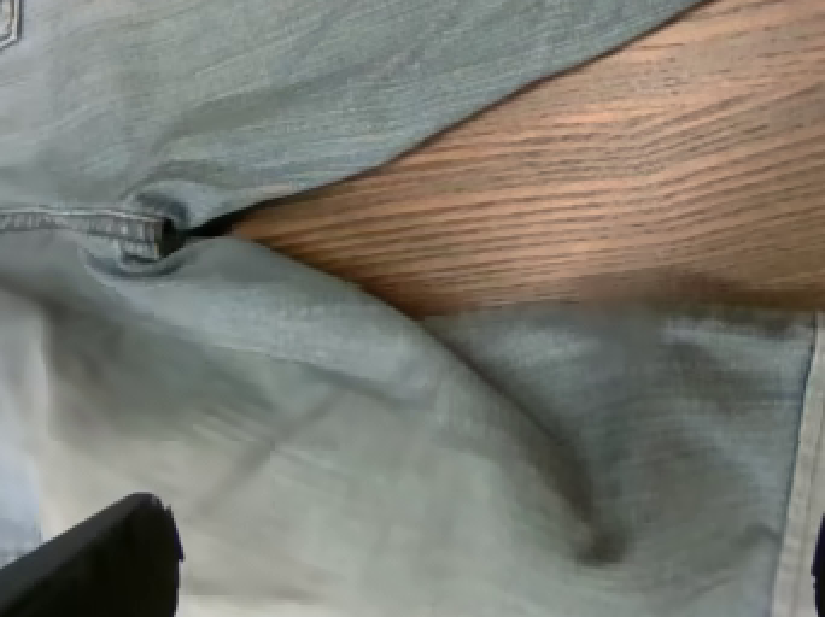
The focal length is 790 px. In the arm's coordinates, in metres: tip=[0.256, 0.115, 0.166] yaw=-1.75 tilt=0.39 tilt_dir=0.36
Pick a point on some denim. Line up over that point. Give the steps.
Denim: pixel (97, 32)
Going straight down, the gripper lands at: (604, 310)
Offset right in the image ≈ -0.197 m
Offset up in the image ≈ 0.100 m
Image right, in the arm's axes = (cos(yaw), sin(yaw)) = (cos(-1.75), sin(-1.75)) = (-0.178, -0.984)
Image up, in the arm's axes = (-sin(yaw), cos(yaw)) = (0.984, -0.178)
Move = offset right × image right + offset up × image up = -0.197 × (-0.178, -0.984) + 0.100 × (0.984, -0.178) = (0.133, 0.176) m
Target = tip + move = (0.256, 0.115) + (0.133, 0.176) = (0.389, 0.291) m
Length of the move = √(0.133² + 0.176²) = 0.221 m
Lined up already (within 0.02 m)? 0.221 ≥ 0.02, so no
